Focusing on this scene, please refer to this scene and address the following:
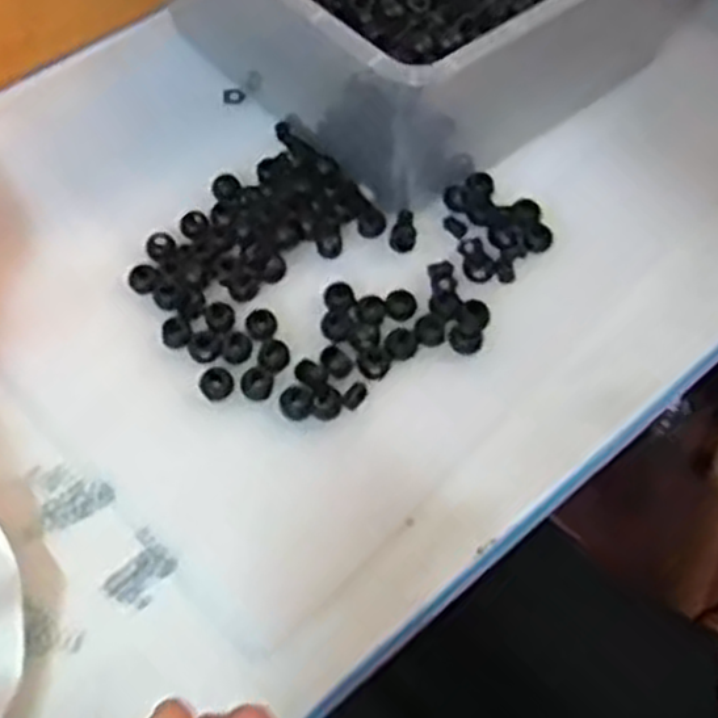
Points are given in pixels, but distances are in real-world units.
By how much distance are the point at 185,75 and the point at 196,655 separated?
0.374 m

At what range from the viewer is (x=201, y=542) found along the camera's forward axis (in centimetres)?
50.3

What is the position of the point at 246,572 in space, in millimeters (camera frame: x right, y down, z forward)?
(-54, 96, 497)

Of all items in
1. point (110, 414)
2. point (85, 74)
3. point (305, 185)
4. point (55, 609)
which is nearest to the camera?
point (55, 609)

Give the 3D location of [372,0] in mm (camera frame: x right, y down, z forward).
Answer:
(9, -216, 593)

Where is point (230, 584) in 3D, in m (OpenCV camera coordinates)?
(-0.061, 0.101, 0.494)

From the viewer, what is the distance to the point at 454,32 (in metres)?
0.555

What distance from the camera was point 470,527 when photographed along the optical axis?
20.53 inches

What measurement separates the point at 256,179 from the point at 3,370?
18.8 centimetres

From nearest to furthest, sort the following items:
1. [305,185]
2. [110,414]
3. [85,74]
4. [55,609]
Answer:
[55,609] → [110,414] → [305,185] → [85,74]

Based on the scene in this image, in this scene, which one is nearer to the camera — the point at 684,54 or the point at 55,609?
the point at 55,609

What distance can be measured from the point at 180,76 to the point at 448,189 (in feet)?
0.665

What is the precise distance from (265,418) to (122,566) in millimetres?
99

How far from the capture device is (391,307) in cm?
56.7

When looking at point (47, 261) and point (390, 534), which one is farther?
point (47, 261)

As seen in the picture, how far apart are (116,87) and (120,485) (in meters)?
0.291

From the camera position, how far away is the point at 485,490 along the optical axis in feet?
1.741

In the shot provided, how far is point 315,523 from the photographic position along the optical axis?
20.11 inches

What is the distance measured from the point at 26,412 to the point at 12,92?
25.3cm

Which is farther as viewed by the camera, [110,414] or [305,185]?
[305,185]

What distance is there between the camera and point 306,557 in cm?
50.3

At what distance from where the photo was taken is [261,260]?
0.577 metres

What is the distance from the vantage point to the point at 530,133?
2.108ft
